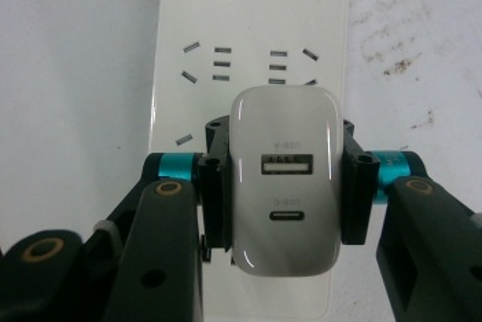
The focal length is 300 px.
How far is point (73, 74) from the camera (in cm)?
16.3
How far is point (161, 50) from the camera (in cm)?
13.4
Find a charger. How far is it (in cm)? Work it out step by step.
Pixel: (286, 117)
Edges: (285, 86), (285, 275)
Span in the image = 275 - 86 = 189 px
Actual span: about 5.9 cm
Depth = focal length * actual span / span in the image = 300 * 5.9 / 189 = 9.4 cm
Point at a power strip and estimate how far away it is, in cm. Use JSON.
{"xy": [243, 40], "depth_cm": 13.4}
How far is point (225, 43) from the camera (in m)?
0.13
